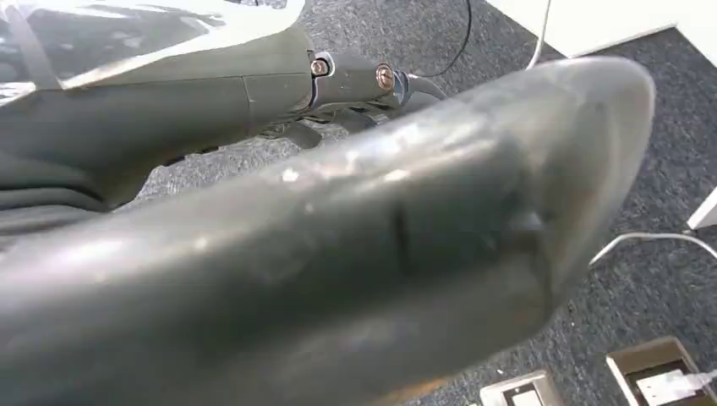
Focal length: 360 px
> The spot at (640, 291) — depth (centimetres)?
approximately 58.2 centimetres
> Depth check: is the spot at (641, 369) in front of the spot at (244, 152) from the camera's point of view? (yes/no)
yes
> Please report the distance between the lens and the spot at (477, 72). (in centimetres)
approximately 89.5 centimetres
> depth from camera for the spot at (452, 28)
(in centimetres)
approximately 98.7 centimetres
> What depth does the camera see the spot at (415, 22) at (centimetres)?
approximately 101.2 centimetres
